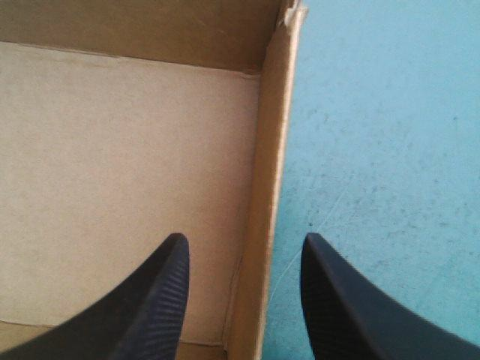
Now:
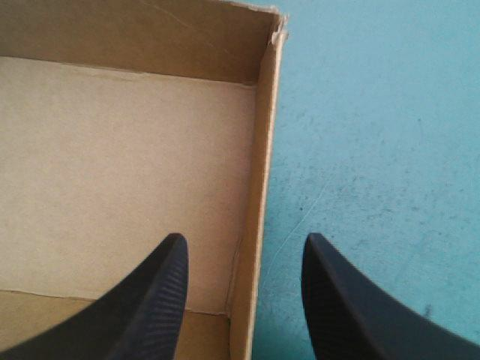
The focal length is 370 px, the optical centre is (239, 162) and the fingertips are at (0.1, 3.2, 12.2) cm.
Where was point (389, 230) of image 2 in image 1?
[412, 250]
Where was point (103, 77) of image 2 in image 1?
[70, 63]
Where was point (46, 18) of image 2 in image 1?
out of view
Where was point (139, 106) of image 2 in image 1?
[116, 99]
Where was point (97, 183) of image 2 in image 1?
[69, 193]
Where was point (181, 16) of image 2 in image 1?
out of view
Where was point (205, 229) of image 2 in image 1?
[198, 247]
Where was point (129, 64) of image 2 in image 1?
[102, 46]
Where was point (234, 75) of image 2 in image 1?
[233, 61]
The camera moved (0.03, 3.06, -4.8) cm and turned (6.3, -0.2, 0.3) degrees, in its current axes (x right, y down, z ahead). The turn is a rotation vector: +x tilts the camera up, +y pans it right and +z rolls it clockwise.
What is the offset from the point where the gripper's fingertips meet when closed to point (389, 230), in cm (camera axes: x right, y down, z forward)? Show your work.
Match in image 1: (412, 250)
Lens distortion: small
Without the rotation = (412, 250) rotated by (-6.3, 0.2, -0.3) degrees = (420, 294)
Disparity in y = 294 − 230 = 64 px
Pixels from centre = 294 − 162 = 132 px
Depth = (focal length × move down − pixels from centre × move ahead) / disparity = (370 × 3.06 − 132 × (-4.8)) / 64 = (1132.2 − (-633.6)) / 64 = 1765.8 / 64 = 27.6 cm
Right of the camera = (x − centre x) × depth / focal length = (389 − 239) × 27.6 / 370 = 11.2 cm
Down from the camera = (y − centre y) × depth / focal length = (230 − 162) × 27.6 / 370 = 5.1 cm
From the fingertips = (right, down, depth) − fingertips = (11.2, 5.1, 27.6) − (0.1, 3.2, 12.2) = (11.1, 1.9, 15.4) cm
If I closed now, would that point be between the fingertips? no
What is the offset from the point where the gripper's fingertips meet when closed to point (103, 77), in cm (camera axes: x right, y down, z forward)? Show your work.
Match in image 1: (70, 63)
Lens distortion: small
Without the rotation = (70, 63) rotated by (-6.3, 0.2, -0.3) degrees = (75, 106)
Disparity in y = 106 − 77 = 29 px
Pixels from centre = 106 − 162 = -56 px
Depth = (focal length × move down − pixels from centre × move ahead) / disparity = (370 × 3.06 − (-56) × (-4.8)) / 29 = (1132.2 − 268.8) / 29 = 863.4 / 29 = 29.8 cm
Right of the camera = (x − centre x) × depth / focal length = (103 − 239) × 29.8 / 370 = -11.0 cm
Down from the camera = (y − centre y) × depth / focal length = (77 − 162) × 29.8 / 370 = -6.8 cm
From the fingertips = (right, down, depth) − fingertips = (-11.0, -6.8, 29.8) − (0.1, 3.2, 12.2) = (-11.1, -10.0, 17.6) cm
If I closed now, would that point be between the fingertips? no
